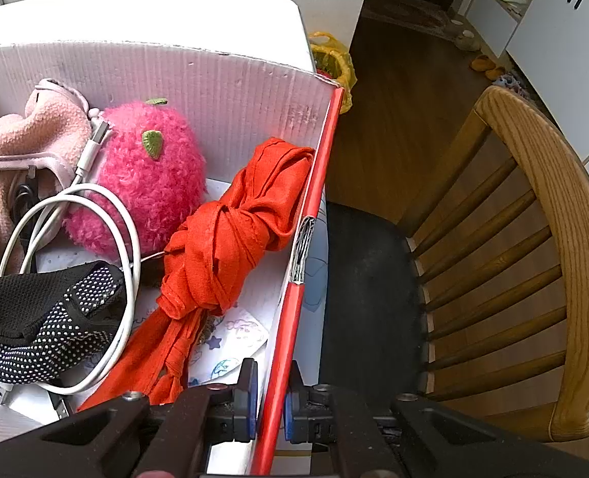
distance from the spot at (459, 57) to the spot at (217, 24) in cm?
204.0 centimeters
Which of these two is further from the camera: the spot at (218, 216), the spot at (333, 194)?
The spot at (333, 194)
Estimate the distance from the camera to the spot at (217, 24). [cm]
37.8 centimeters
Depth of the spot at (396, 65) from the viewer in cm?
169.1 centimeters
